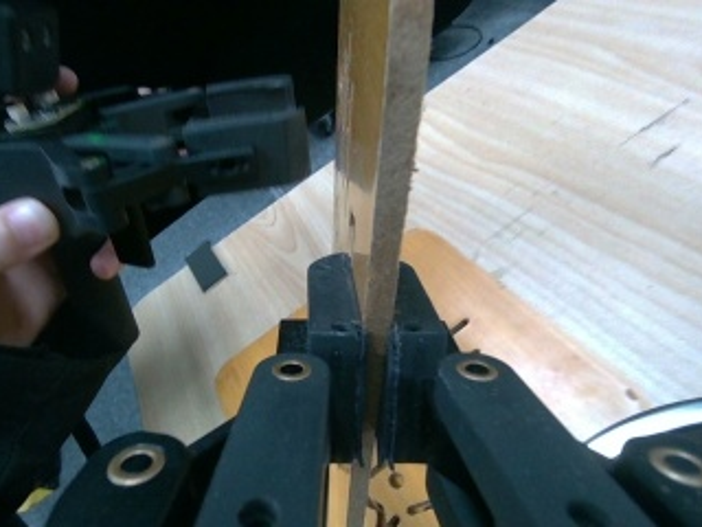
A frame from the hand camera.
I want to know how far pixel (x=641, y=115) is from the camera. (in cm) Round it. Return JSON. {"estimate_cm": 26}
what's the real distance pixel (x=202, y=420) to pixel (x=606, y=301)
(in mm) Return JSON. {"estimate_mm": 199}
